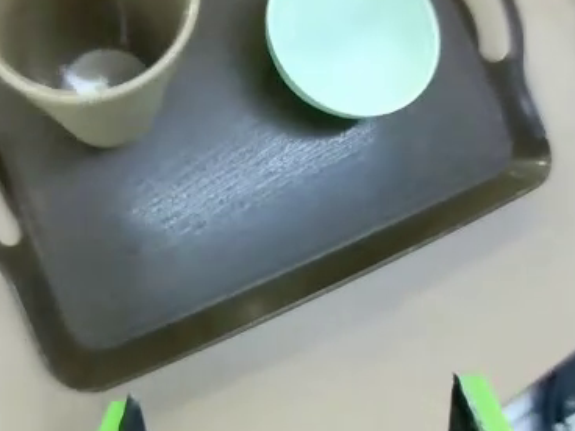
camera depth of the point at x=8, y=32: 22cm.
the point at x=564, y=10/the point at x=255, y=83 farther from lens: The point at x=564, y=10.
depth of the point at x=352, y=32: 35cm.
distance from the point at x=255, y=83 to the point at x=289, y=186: 7cm.
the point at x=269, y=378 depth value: 37cm.
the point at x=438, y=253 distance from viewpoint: 41cm.
